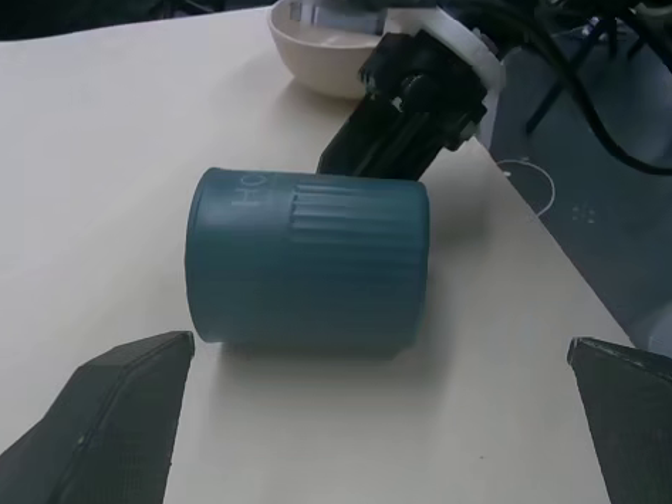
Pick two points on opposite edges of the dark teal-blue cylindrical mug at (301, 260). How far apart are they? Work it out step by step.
Real size: about 10.4 cm
Edge pixels: (186, 255), (427, 267)
Size in the image = sqrt((427 - 186)^2 + (267 - 255)^2) = 241 px
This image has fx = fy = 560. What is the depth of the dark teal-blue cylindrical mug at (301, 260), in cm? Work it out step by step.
Depth = focal length * real size / size in the image = 560 * 10.4 / 241 = 24.2 cm
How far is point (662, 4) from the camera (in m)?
0.298
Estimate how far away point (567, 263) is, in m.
0.336
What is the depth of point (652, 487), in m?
0.076
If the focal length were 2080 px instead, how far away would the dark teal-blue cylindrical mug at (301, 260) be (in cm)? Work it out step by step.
Depth = focal length * real size / size in the image = 2080 * 10.4 / 241 = 89.8 cm
